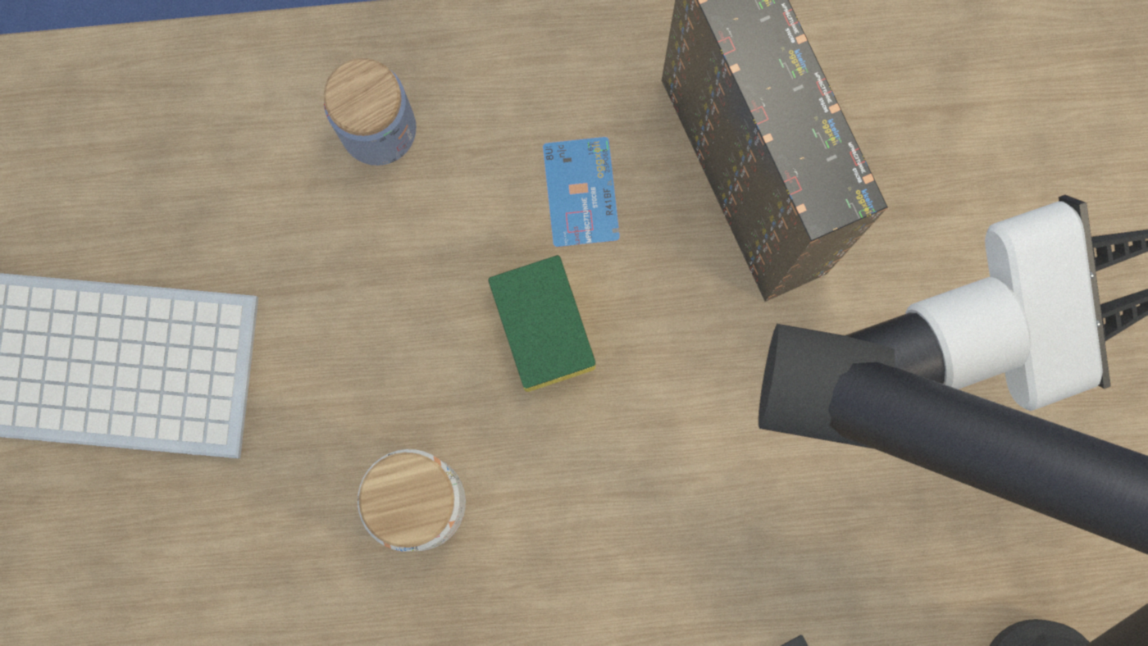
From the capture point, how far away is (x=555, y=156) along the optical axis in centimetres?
142.2

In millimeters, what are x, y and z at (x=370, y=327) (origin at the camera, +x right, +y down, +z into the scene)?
(-164, 4, 1407)

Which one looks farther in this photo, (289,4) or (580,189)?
(289,4)

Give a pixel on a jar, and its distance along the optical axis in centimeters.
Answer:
[370, 111], 131.3 centimeters

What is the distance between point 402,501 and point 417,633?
14.1 cm

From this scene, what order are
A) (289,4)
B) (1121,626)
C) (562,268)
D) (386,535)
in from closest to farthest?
1. (1121,626)
2. (386,535)
3. (562,268)
4. (289,4)

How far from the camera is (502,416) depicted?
1397mm

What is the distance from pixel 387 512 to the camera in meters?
1.291

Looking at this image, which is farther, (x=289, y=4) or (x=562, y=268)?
(x=289, y=4)

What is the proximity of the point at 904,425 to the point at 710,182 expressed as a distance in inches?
16.98

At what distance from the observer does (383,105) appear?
1.314 m

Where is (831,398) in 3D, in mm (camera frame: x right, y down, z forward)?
(156, 45, 1058)

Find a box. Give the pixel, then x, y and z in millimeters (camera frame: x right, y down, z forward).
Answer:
[769,138], at (126, -120, 1131)

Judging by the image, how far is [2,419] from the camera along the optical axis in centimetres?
138.2

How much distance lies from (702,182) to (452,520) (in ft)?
1.134

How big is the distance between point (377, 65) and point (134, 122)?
0.241 metres

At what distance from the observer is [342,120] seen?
1.313 metres

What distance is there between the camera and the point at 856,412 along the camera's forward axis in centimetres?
104.7

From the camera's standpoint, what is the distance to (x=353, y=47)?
1.435 metres
